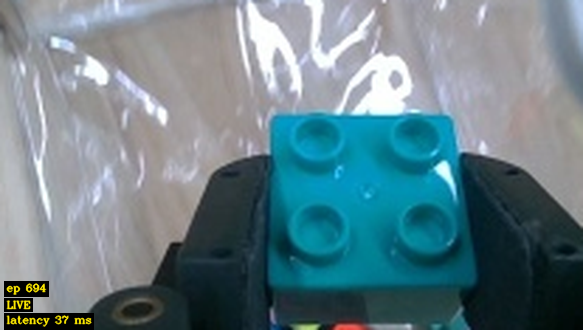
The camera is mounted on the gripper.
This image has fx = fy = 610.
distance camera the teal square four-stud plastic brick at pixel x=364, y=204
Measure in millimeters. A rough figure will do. 97 mm.
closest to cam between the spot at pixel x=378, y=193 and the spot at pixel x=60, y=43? The spot at pixel x=378, y=193.
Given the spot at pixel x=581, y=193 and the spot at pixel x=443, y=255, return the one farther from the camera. The spot at pixel x=581, y=193.
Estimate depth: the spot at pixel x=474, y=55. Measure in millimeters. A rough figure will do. 310 mm.
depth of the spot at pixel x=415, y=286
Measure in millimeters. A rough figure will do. 89 mm.
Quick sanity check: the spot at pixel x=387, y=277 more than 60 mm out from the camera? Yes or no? Yes.
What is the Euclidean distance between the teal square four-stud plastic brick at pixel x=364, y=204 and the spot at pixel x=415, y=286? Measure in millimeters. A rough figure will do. 15 mm.
